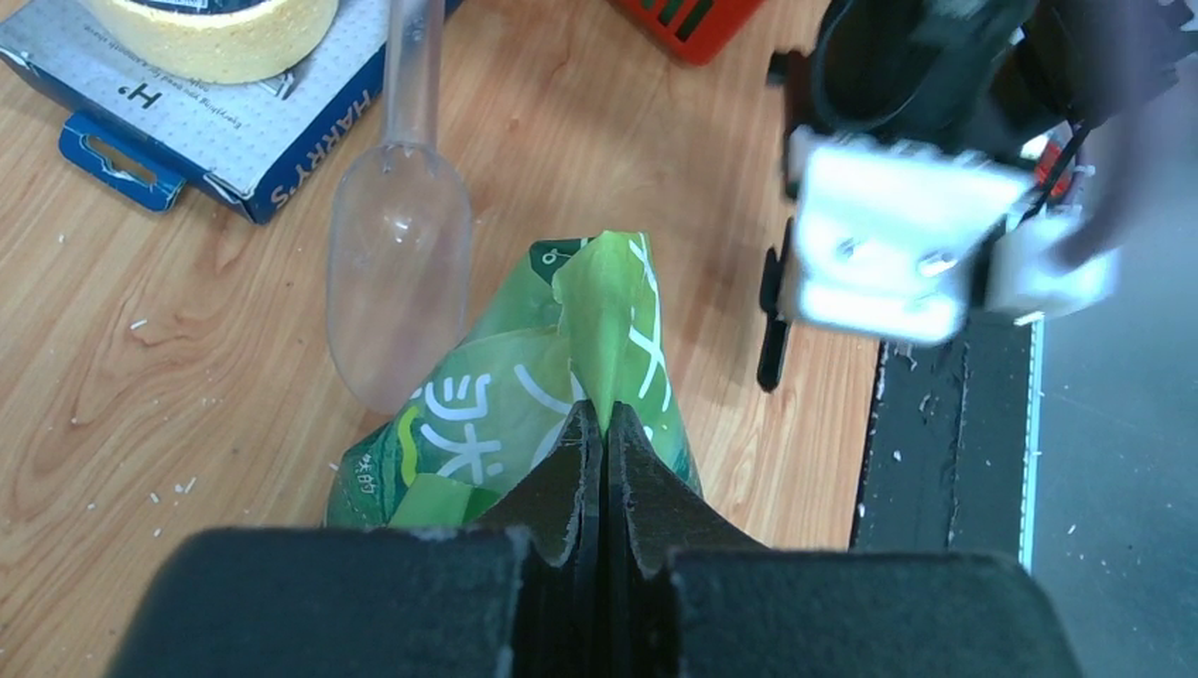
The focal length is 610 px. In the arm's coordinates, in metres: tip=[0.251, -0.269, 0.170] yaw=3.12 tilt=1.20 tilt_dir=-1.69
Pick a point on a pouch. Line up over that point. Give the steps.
Pouch: pixel (565, 353)
Spot straight below the gripper: (517, 471)
Error right in the picture ≈ -0.009 m, after correcting for the viewing angle (in raw pixels, the point is right of the landing spot)
Error up in the picture ≈ 0.016 m
Picture right, in the arm's axes = (cos(yaw), sin(yaw)) = (cos(3.12), sin(3.12)) = (-1.000, 0.022)
Picture up, in the arm's axes = (-sin(yaw), cos(yaw)) = (-0.022, -1.000)
Move = error right × picture right + error up × picture up = -0.009 × (-1.000, 0.022) + 0.016 × (-0.022, -1.000) = (0.009, -0.016) m
Target = tip + move = (0.251, -0.269) + (0.009, -0.016) = (0.260, -0.285) m
Distance to move = √(0.009² + (-0.016)²) = 0.018 m
Already lined up (within 0.02 m)? 0.018 < 0.02, so yes
